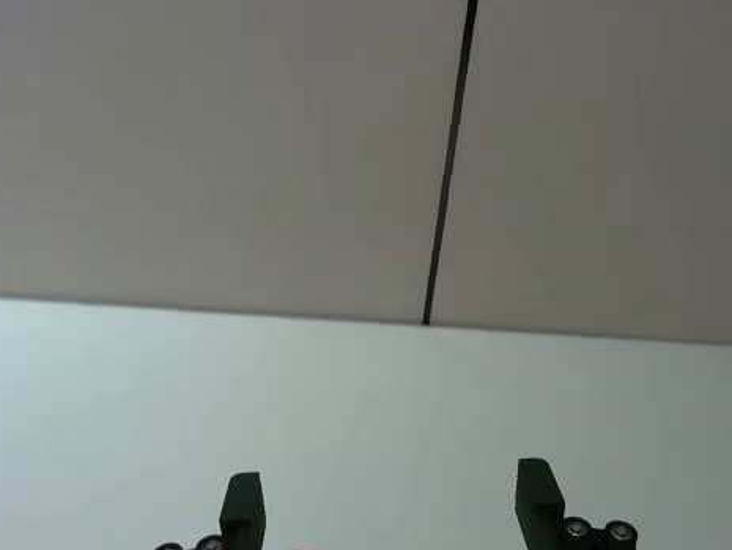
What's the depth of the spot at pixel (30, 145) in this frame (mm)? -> Roughly 375 mm from the viewpoint.
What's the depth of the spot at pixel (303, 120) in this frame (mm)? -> Roughly 361 mm from the viewpoint.
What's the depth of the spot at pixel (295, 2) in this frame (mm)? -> Roughly 321 mm from the viewpoint.
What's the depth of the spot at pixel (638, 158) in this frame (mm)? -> Roughly 367 mm from the viewpoint.
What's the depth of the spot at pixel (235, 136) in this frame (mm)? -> Roughly 368 mm from the viewpoint.
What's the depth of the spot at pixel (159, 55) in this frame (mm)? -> Roughly 340 mm from the viewpoint.
